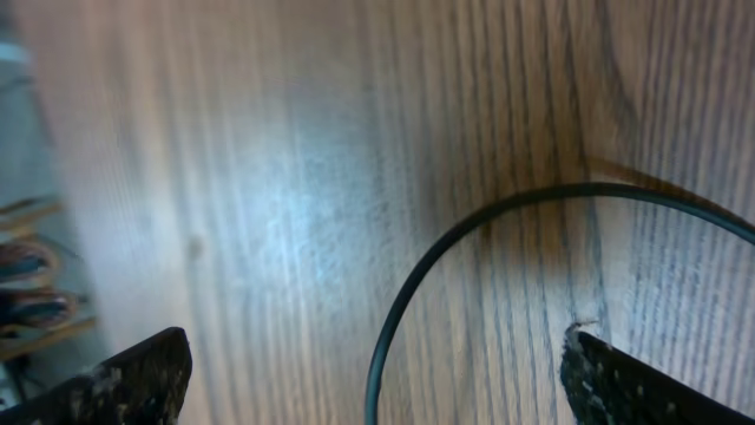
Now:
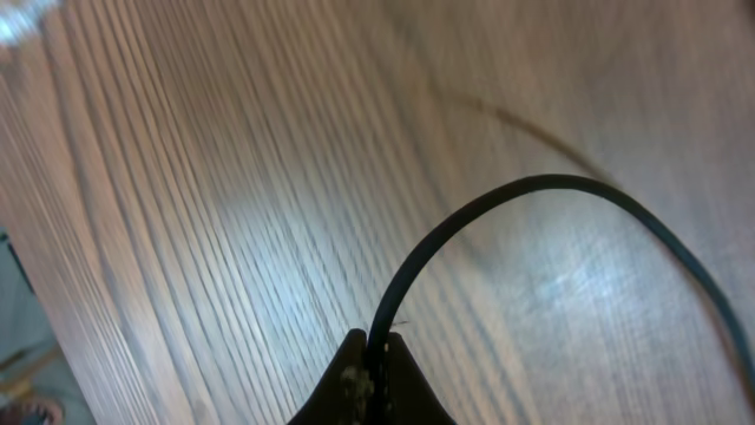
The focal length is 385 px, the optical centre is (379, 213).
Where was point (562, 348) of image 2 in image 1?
[701, 267]
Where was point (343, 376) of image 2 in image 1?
on the gripper
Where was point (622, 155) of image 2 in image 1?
out of view
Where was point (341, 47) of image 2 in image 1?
out of view
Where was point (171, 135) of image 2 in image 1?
out of view
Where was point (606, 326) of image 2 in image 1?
out of view
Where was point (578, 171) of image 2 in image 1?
out of view
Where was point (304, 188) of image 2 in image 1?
out of view
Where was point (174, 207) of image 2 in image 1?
out of view
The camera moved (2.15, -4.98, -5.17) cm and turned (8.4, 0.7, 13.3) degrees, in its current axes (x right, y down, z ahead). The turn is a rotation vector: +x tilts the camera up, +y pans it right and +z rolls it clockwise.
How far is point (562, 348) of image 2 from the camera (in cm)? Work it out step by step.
Match in image 1: (701, 267)
Lens distortion: small
With the camera's turn undone = (701, 267) rotated by (-8.4, -0.7, -13.3) degrees = (709, 248)
Parallax in x = 709 - 562 = 147 px
Pixels from centre = 709 - 379 = 330 px
Depth = (focal length * move right - pixels from centre * move ahead) / parallax = (385 * 2.15 - 330 * (-5.17)) / 147 = (827.75 - (-1706.1)) / 147 = 2533.85 / 147 = 17.2 cm
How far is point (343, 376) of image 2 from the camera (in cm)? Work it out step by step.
Match in image 1: it moves with the camera, so can't triangulate
Depth ≈ 6.8 cm
